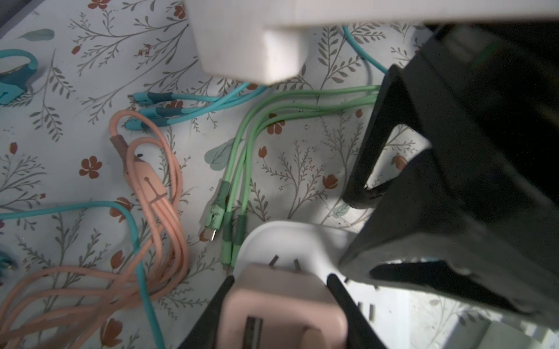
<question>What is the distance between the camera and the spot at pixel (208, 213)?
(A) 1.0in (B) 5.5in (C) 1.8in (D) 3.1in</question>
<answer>B</answer>
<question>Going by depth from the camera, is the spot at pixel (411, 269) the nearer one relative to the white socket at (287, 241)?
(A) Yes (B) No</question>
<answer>A</answer>
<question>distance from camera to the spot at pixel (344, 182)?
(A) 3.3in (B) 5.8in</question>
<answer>B</answer>
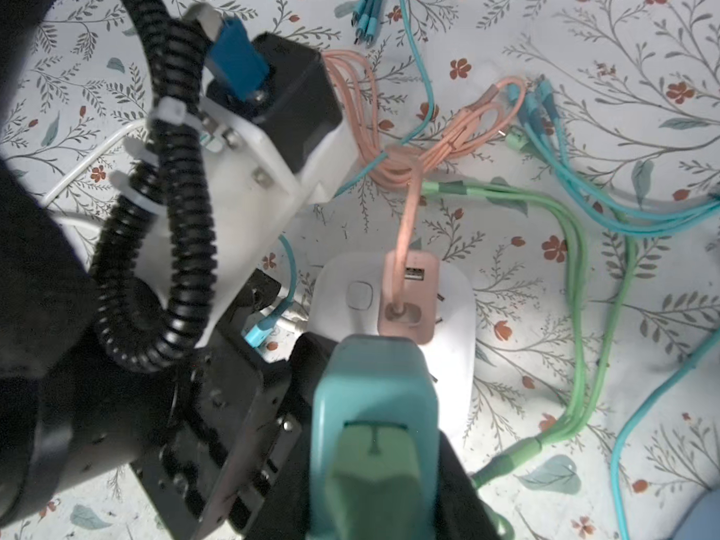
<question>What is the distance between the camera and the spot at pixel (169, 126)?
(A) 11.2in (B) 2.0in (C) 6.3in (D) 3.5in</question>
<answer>D</answer>
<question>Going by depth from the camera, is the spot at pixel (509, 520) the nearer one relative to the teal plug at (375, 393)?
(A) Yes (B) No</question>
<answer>B</answer>
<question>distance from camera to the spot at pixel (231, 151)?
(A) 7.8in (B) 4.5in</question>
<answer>B</answer>
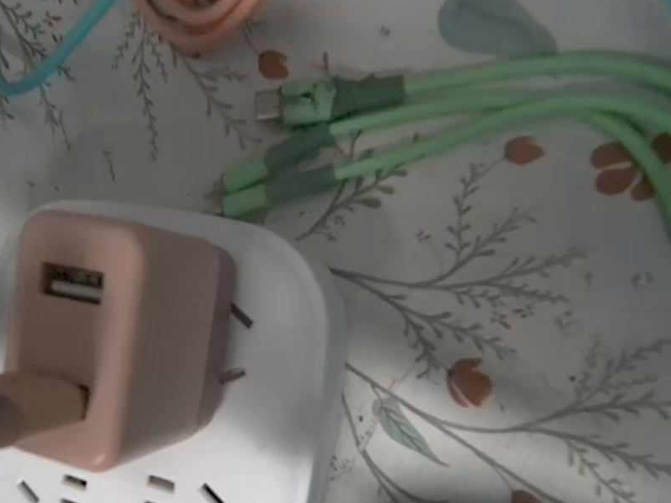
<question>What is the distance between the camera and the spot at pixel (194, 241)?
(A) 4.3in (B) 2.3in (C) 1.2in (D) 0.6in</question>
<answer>A</answer>
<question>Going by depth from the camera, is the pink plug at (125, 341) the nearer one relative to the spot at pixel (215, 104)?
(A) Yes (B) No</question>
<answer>A</answer>
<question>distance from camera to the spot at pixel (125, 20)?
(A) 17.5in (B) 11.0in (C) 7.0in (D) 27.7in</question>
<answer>C</answer>
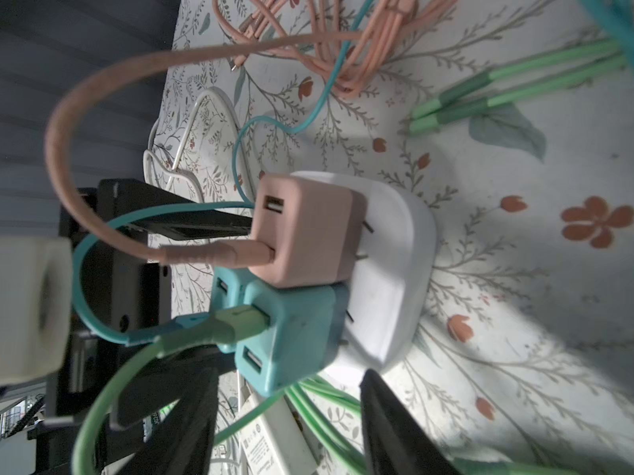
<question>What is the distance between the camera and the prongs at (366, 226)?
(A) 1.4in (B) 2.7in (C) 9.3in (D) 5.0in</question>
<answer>D</answer>
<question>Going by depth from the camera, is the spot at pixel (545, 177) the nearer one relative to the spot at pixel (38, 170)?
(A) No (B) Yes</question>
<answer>B</answer>
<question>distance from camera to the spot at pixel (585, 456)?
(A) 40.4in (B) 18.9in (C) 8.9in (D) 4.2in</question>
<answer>D</answer>
